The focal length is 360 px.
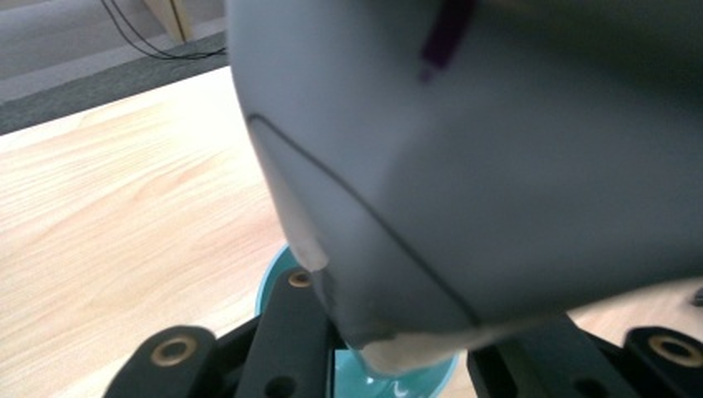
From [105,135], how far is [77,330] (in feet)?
0.541

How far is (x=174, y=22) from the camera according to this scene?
4.313 feet

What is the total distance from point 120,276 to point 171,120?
0.476 ft

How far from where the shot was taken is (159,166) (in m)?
0.294

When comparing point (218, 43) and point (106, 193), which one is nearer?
point (106, 193)

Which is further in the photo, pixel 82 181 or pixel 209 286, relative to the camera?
pixel 82 181

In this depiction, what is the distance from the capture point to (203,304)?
0.783ft

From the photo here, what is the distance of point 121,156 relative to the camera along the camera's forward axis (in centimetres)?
29.6

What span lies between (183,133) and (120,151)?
0.052 metres

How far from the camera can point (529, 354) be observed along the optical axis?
62 mm

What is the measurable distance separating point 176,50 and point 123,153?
4.119 ft

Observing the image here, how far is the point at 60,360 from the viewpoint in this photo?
0.699 feet

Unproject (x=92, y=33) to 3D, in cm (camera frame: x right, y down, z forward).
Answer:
(-96.9, -61.7, 133.6)

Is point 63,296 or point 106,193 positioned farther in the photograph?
point 106,193

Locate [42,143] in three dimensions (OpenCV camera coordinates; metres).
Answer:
(-0.255, -0.045, 0.295)

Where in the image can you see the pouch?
[463, 166]

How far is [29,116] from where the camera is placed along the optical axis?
110.7 centimetres

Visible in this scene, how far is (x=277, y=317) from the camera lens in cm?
7.3
